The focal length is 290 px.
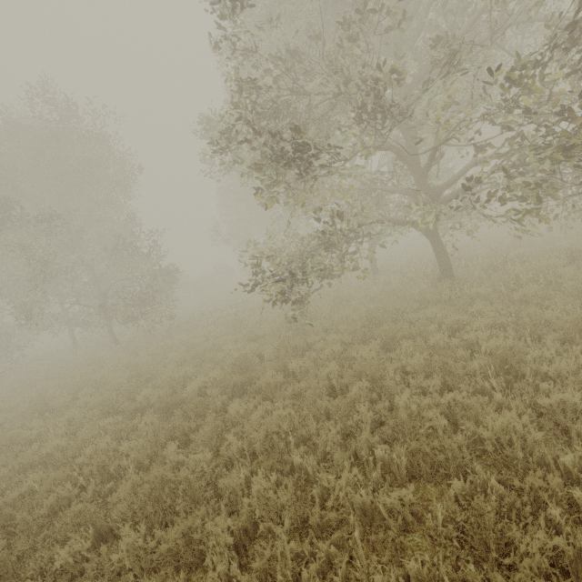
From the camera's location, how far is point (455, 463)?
3.69m

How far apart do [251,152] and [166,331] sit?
10.9 m

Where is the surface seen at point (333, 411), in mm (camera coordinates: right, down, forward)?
(778, 2216, 5352)

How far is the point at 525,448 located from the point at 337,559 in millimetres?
2542

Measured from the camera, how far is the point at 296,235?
10.1m

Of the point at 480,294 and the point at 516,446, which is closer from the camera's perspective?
the point at 516,446

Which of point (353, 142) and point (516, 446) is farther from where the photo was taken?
point (353, 142)

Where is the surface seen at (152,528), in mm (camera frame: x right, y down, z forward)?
(-1865, 3199, 3914)

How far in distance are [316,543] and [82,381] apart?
1266 centimetres

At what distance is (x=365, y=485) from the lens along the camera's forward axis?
3625 mm

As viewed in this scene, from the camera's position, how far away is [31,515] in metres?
4.78

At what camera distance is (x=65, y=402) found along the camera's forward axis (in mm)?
10672

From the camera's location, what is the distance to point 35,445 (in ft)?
24.9

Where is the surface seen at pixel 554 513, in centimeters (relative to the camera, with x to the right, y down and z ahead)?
(247, 209, 273)

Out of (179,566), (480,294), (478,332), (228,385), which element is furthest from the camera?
(480,294)

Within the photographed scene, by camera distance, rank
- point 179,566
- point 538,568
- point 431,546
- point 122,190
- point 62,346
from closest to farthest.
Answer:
point 538,568
point 431,546
point 179,566
point 122,190
point 62,346

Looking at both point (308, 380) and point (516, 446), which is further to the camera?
point (308, 380)

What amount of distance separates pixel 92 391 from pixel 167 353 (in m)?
2.98

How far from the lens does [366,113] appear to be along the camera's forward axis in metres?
6.27

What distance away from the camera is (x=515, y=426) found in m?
3.55

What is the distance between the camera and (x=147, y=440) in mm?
5828

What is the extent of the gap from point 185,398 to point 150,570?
4.75m

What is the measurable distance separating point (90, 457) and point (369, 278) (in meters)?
13.5
